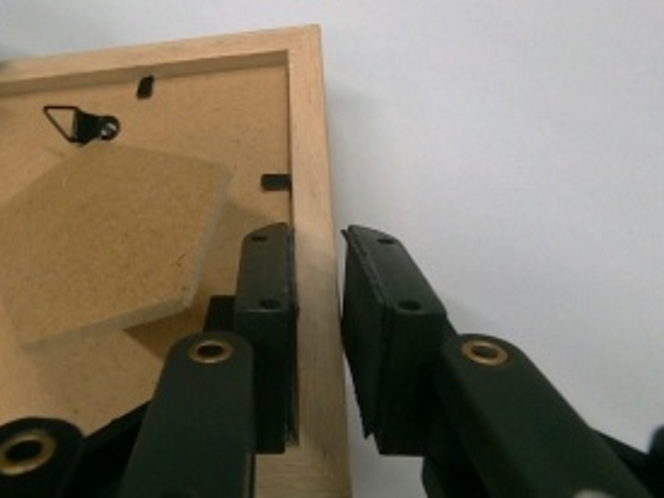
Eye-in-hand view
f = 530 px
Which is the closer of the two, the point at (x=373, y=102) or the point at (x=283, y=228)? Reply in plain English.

The point at (x=283, y=228) is in front.

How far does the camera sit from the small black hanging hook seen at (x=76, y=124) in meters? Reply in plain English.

0.133 metres from the camera.

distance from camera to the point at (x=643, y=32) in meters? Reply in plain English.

0.186 metres from the camera.

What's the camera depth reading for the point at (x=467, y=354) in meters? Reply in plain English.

Close to 0.070 metres.

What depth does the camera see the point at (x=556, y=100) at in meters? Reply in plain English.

Its depth is about 0.172 metres.

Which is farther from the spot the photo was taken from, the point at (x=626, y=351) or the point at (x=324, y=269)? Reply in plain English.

I think the point at (x=626, y=351).

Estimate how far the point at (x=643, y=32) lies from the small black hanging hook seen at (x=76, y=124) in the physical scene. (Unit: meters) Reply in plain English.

Looks like 0.182 metres.

